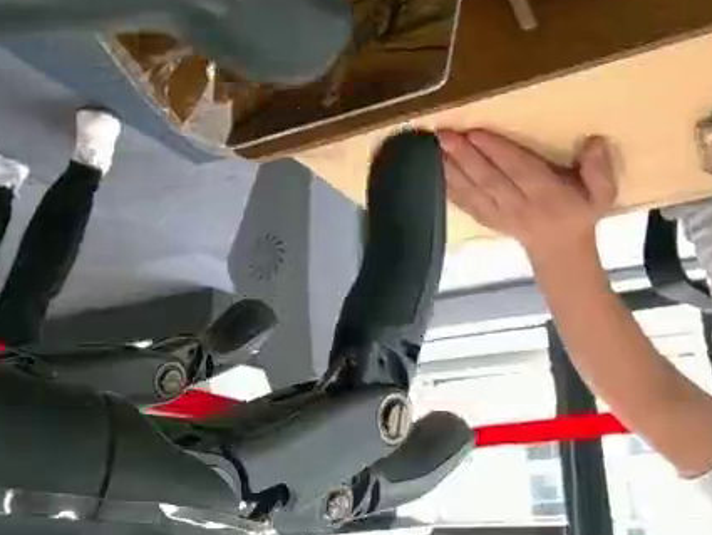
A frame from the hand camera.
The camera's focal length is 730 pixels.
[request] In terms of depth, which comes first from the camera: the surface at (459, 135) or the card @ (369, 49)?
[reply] the card @ (369, 49)
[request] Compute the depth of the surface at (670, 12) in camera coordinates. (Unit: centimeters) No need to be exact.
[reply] 17 cm
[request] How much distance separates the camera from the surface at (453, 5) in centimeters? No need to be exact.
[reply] 16 cm
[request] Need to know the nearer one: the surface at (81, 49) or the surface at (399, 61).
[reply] the surface at (399, 61)
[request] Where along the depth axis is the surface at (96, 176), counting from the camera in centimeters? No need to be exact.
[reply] 194 cm
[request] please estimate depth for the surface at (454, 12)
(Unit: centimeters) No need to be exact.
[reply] 16 cm
